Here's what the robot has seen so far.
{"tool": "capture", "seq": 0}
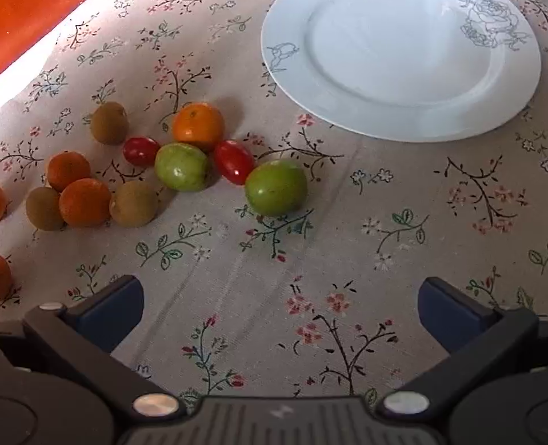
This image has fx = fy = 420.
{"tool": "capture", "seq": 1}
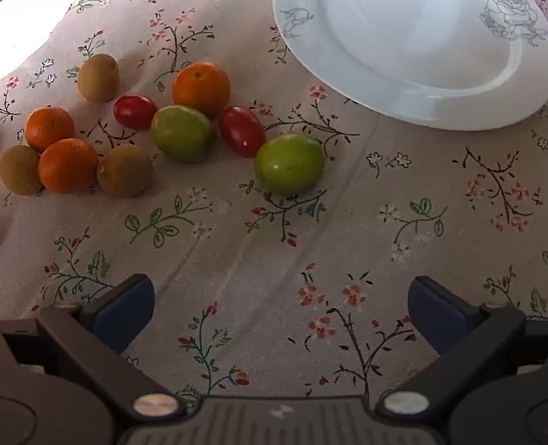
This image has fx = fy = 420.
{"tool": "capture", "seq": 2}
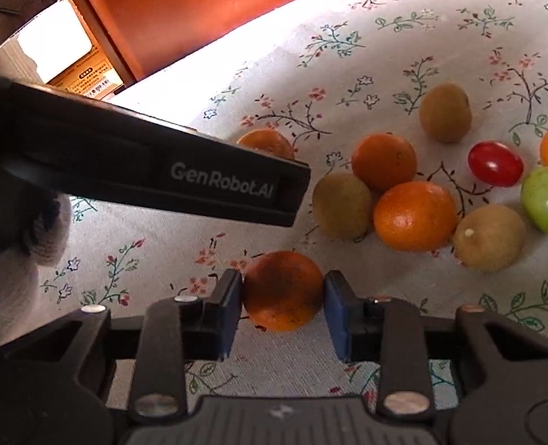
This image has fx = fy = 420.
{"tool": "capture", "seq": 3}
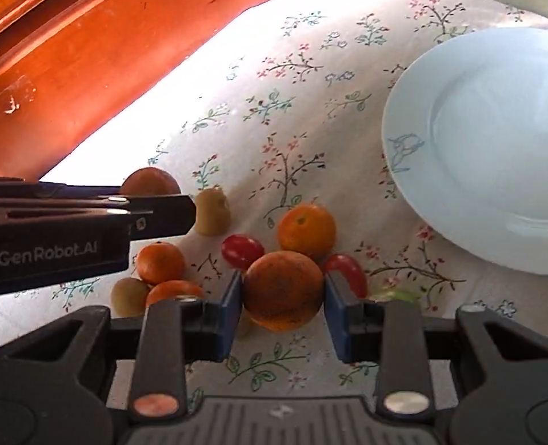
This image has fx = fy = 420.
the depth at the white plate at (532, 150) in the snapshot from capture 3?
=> It's about 224 mm away.
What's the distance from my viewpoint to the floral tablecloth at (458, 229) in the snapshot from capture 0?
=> The camera is 214 mm from the floral tablecloth at (458, 229) in the snapshot from capture 0.
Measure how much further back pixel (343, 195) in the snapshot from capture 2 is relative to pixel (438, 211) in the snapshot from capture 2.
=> About 23 mm.
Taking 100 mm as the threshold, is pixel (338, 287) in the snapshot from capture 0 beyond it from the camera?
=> yes
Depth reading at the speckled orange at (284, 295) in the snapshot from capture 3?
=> The camera is 133 mm from the speckled orange at (284, 295) in the snapshot from capture 3.
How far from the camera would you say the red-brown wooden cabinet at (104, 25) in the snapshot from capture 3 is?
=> 347 mm, roughly.
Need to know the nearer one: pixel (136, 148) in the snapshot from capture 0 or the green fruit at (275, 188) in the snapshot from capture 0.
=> The green fruit at (275, 188) in the snapshot from capture 0 is closer to the camera.
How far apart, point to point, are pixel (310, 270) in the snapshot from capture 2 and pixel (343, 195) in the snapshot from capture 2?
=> roughly 50 mm
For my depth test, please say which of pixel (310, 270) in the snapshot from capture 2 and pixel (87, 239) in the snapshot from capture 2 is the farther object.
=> It would be pixel (87, 239) in the snapshot from capture 2.
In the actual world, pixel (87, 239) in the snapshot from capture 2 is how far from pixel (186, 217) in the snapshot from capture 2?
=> It's about 67 mm.
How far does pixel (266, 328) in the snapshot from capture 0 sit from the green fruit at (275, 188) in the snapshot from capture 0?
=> I'd say 70 mm.
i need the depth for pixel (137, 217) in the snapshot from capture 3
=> 164 mm from the camera.
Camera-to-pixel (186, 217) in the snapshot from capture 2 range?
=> Estimated at 223 mm.
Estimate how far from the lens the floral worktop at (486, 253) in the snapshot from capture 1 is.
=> Somewhere near 195 mm.
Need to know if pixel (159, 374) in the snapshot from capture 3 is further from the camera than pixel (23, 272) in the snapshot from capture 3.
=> no
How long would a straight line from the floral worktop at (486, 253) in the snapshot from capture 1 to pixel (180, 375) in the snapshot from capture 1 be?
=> My estimate is 156 mm.
